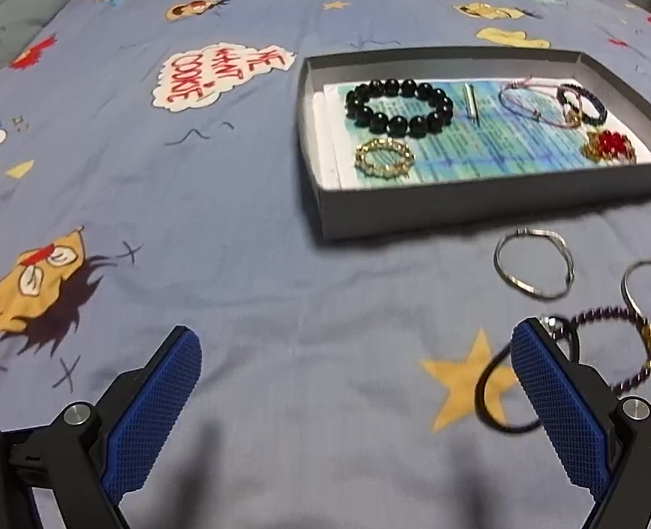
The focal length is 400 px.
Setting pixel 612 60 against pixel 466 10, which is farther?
pixel 466 10

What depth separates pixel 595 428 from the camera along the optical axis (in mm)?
61

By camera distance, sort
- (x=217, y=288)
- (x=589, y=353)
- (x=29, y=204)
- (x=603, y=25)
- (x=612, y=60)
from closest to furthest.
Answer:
(x=589, y=353) < (x=217, y=288) < (x=29, y=204) < (x=612, y=60) < (x=603, y=25)

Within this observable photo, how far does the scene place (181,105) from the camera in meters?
0.330

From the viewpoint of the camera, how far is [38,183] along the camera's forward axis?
0.881 ft

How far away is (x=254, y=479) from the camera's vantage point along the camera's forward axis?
141mm

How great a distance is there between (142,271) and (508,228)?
21.3 centimetres

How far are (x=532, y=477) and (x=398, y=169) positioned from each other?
199 millimetres

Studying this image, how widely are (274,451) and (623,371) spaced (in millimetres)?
166

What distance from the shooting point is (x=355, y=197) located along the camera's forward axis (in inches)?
7.82

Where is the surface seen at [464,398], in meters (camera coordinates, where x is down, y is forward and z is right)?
(0.059, 0.160, 0.059)

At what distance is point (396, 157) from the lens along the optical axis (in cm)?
26.5

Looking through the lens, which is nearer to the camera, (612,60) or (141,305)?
(141,305)

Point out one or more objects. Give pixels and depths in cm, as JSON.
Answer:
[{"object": "bedspread", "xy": [241, 243], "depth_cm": 22.7}, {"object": "grey tray", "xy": [488, 197], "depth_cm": 20.5}]

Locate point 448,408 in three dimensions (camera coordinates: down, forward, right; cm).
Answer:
(6.3, 15.8, 5.1)

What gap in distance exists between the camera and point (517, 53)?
12.57 inches

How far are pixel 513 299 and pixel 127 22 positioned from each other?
2.299 feet

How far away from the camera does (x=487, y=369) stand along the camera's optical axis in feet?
0.548
